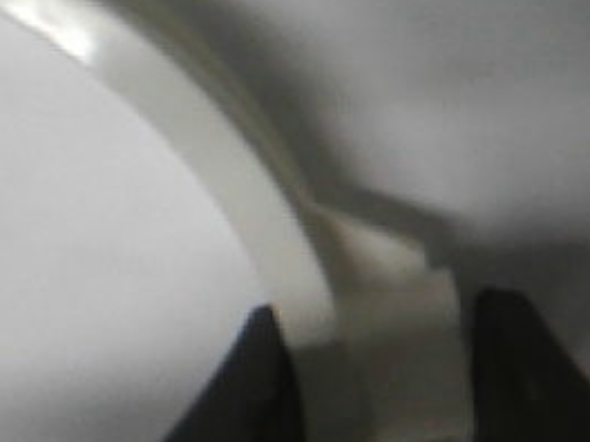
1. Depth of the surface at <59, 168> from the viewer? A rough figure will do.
About 0.13 metres from the camera.
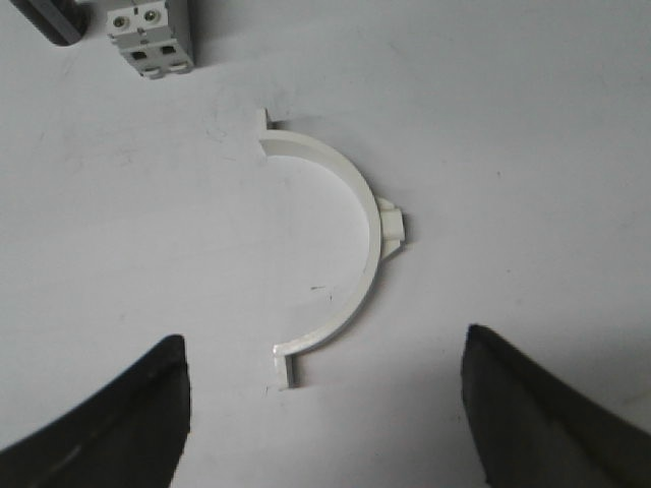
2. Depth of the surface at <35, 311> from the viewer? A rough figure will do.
About 0.28 metres from the camera.
